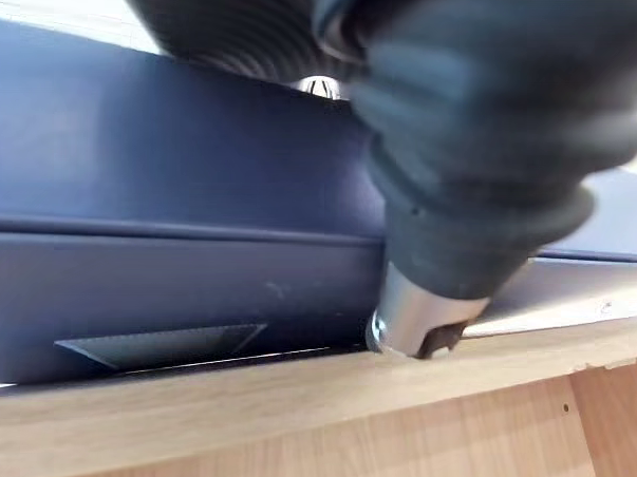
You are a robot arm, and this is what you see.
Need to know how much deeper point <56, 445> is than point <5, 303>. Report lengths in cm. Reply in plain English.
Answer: Subtracting the depth of point <5, 303> from that of point <56, 445> gives 2.4 centimeters.
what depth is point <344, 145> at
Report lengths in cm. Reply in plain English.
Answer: From the lens, point <344, 145> is about 8.5 centimeters away.
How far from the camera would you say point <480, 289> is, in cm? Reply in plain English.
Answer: Relative to the camera, point <480, 289> sits at a depth of 7.1 centimeters.
